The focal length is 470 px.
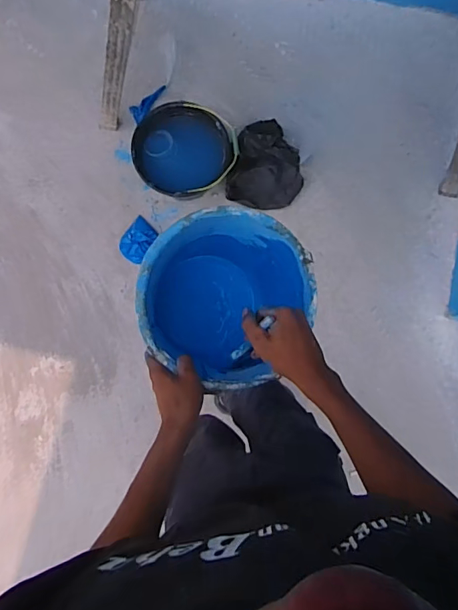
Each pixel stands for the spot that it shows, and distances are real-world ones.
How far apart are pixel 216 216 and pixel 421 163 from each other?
1.153 metres

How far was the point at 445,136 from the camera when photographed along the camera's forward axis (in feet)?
5.002

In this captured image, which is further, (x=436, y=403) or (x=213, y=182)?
(x=436, y=403)

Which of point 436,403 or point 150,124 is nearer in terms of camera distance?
point 150,124

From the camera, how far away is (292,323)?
0.581 meters

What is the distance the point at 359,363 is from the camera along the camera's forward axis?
59.29 inches

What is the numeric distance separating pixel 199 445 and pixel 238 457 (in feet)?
0.364

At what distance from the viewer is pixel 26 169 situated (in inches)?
58.97

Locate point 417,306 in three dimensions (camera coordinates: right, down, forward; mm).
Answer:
(611, 3, 1520)

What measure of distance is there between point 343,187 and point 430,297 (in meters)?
0.454

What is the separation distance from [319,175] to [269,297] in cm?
89.0

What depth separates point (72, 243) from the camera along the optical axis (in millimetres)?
1498

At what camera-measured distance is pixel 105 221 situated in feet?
4.980

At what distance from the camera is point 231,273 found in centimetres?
79.2

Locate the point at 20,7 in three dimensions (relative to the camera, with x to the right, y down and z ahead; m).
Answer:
(-0.704, -1.006, 1.583)

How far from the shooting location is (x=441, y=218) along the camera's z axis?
153.0 centimetres

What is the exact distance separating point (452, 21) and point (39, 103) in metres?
1.382

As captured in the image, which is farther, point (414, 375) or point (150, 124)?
point (414, 375)

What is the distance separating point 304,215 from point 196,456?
0.942 metres

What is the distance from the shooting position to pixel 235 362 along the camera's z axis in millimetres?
660

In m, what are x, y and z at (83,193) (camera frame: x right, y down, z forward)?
(-0.461, -0.353, 1.491)
